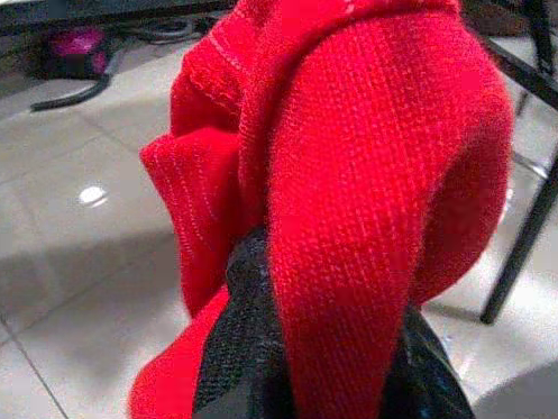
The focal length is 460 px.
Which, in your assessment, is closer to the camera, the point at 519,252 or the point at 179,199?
the point at 179,199

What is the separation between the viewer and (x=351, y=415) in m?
0.055

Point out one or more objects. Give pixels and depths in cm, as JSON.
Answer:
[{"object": "cloth", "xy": [355, 172], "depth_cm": 5.2}]

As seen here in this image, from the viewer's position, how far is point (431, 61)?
5.2 cm

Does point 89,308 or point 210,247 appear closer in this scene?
point 210,247

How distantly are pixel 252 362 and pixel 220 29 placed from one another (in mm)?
66

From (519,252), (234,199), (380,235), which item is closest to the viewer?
(380,235)

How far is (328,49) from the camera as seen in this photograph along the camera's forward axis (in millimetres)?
53

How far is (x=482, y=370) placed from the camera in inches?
32.66

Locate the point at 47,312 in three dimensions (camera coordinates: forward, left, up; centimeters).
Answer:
(92.0, 48.4, -21.7)

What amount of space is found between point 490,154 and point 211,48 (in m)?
0.058

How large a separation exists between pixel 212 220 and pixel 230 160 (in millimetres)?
16

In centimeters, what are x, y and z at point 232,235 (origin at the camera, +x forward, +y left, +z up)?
(10.3, 1.1, -0.6)

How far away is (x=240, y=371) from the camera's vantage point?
0.196ft

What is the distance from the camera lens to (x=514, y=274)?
798mm

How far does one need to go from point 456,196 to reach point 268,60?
32 millimetres

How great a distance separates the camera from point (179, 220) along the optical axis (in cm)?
10.8

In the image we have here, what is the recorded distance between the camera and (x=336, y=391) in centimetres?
5.4
